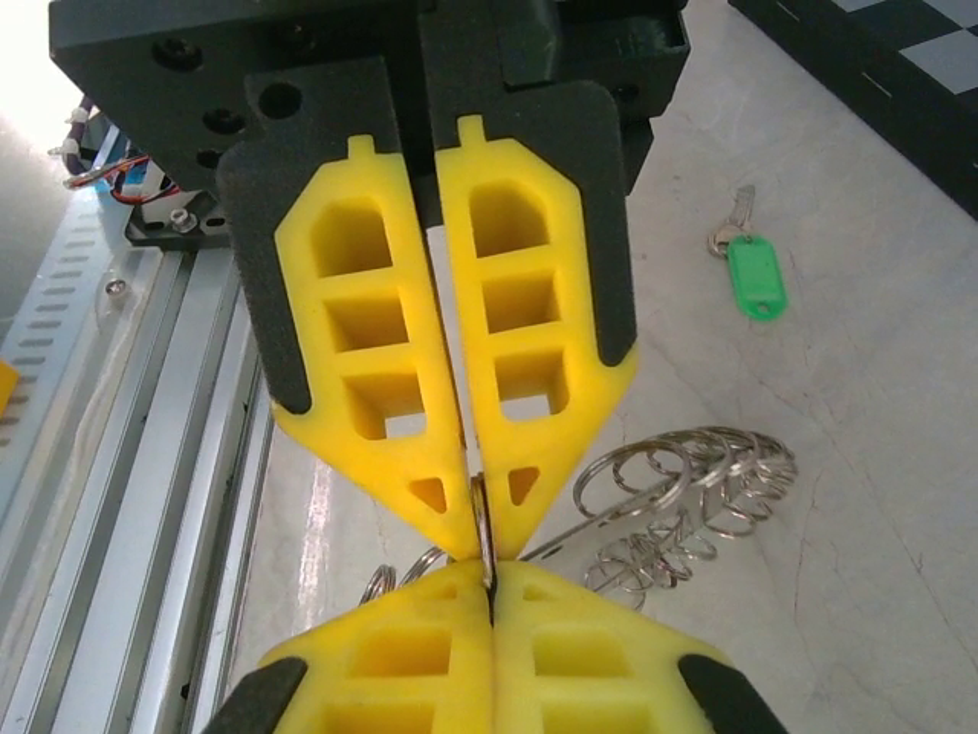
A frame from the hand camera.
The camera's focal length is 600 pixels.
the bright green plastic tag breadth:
2 centimeters
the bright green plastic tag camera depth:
29 centimeters
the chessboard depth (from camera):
30 centimeters
